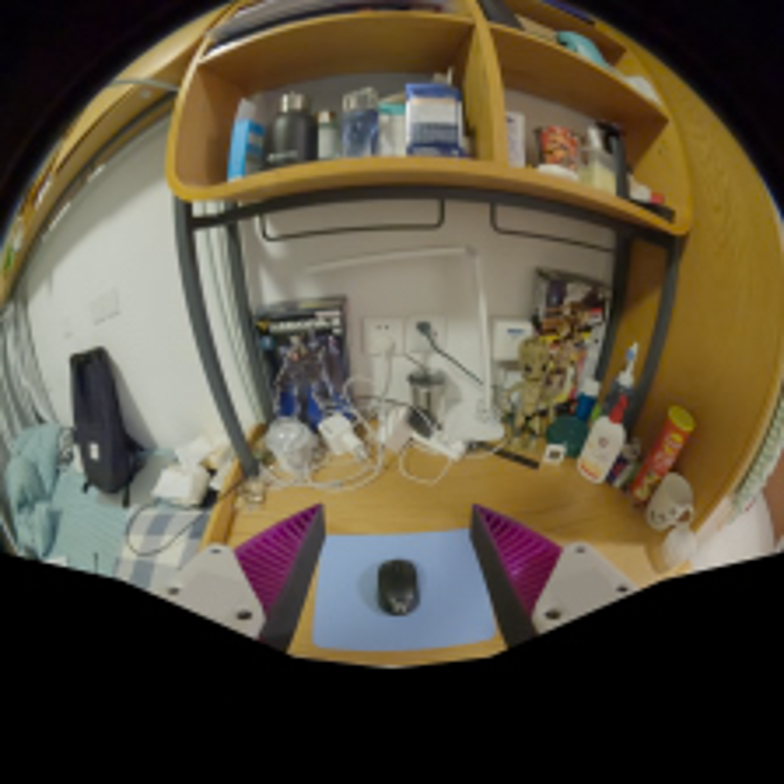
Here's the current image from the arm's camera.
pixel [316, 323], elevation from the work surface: 27.5 cm
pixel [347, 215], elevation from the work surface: 47.6 cm
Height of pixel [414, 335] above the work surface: 20.4 cm
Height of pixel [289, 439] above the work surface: 8.0 cm
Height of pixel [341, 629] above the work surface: 0.0 cm
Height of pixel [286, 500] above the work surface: 0.0 cm
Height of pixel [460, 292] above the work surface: 30.0 cm
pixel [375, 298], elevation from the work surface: 29.2 cm
